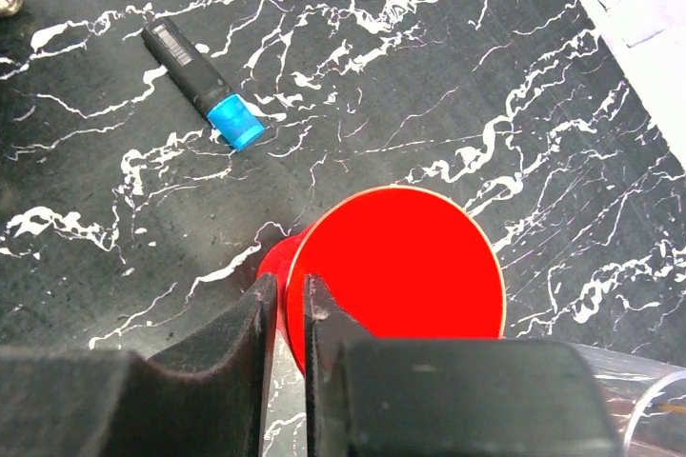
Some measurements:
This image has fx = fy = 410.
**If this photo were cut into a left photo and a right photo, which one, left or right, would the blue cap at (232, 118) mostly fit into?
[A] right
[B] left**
B

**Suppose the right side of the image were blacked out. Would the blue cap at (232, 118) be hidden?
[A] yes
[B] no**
B

